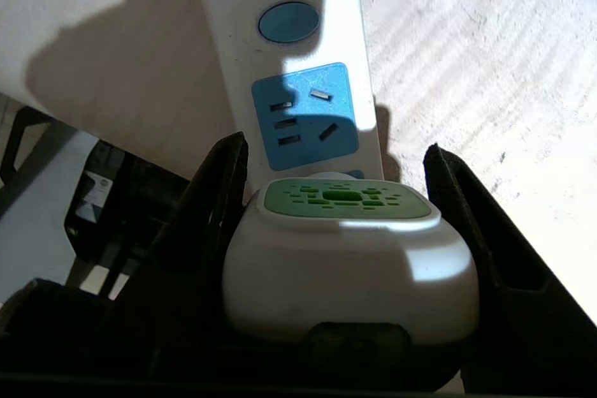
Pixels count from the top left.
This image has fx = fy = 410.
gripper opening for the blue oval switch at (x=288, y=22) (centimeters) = 1.3
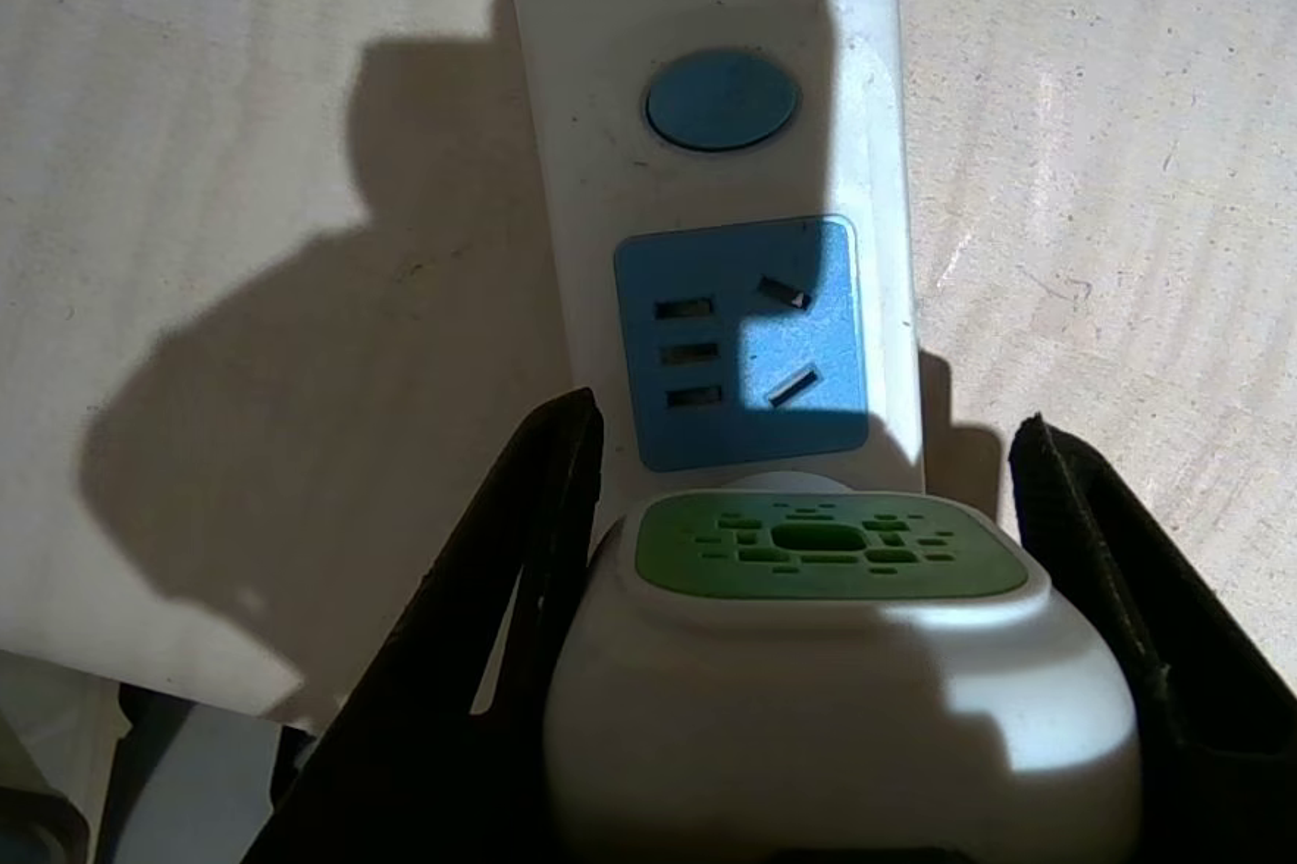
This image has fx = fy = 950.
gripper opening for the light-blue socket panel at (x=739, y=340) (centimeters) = 3.1
